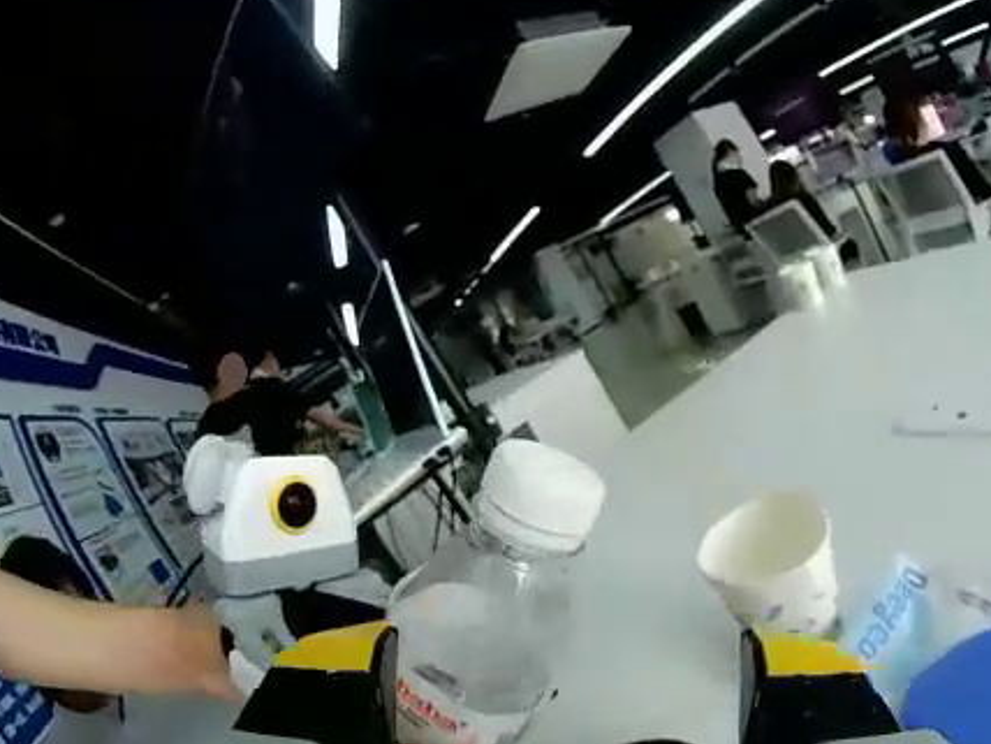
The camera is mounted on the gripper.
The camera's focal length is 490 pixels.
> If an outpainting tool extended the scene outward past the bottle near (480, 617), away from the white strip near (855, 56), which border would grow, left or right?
Left
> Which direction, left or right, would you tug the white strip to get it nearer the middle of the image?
Left
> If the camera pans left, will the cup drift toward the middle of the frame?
No
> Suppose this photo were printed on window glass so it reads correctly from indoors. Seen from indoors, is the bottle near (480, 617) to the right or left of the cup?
Left
